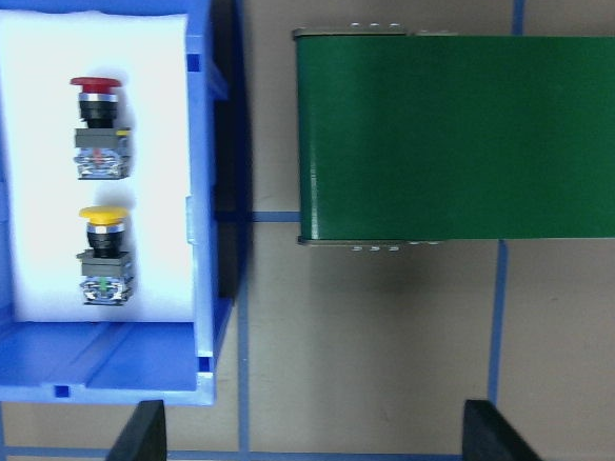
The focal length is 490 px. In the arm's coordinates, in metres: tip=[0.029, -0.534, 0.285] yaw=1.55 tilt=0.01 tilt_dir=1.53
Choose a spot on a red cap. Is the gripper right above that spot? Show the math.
Red cap: pixel (92, 84)
Where the gripper would land: (294, 261)
Error right in the picture ≈ -0.150 m
Error up in the picture ≈ 0.149 m
Picture right, in the arm's axes = (cos(yaw), sin(yaw)) = (cos(1.55), sin(1.55)) = (0.021, 1.000)
Picture up, in the arm's axes = (-sin(yaw), cos(yaw)) = (-1.000, 0.021)
Move = error right * picture right + error up * picture up = -0.150 * (0.021, 1.000) + 0.149 * (-1.000, 0.021) = (-0.152, -0.147) m
Goal = tip + move = (0.029, -0.534) + (-0.152, -0.147) = (-0.123, -0.681) m
Length of the move = sqrt((-0.152)^2 + (-0.147)^2) = 0.211 m
Lined up (within 0.02 m)? 0.211 >= 0.02, so no
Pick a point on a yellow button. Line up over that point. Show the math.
Yellow button: pixel (101, 216)
Where the gripper would land: (294, 261)
Error right in the picture ≈ -0.152 m
Error up in the picture ≈ 0.049 m
Picture right, in the arm's axes = (cos(yaw), sin(yaw)) = (cos(1.55), sin(1.55)) = (0.021, 1.000)
Picture up, in the arm's axes = (-sin(yaw), cos(yaw)) = (-1.000, 0.021)
Move = error right * picture right + error up * picture up = -0.152 * (0.021, 1.000) + 0.049 * (-1.000, 0.021) = (-0.052, -0.151) m
Goal = tip + move = (0.029, -0.534) + (-0.052, -0.151) = (-0.023, -0.685) m
Length of the move = sqrt((-0.052)^2 + (-0.151)^2) = 0.160 m
Lined up to begin with (within 0.02 m)? 0.160 >= 0.02, so no
